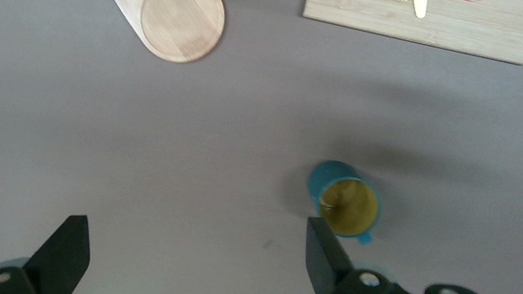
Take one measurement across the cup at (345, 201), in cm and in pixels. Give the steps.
Actual size ≈ 11.2 cm
Edges: (314, 170), (371, 227)
Size in pixels = √((371 - 314)² + (227 - 170)²) = 81 px
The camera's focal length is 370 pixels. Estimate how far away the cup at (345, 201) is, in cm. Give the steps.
Distance from the camera = focal length × actual size / size in pixels = 370 × 11.2 / 81 = 51.2 cm
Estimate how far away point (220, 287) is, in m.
0.60
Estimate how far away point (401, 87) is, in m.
0.55
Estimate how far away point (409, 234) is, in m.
0.57
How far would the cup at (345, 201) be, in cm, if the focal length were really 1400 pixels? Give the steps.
Distance from the camera = focal length × actual size / size in pixels = 1400 × 11.2 / 81 = 193.6 cm
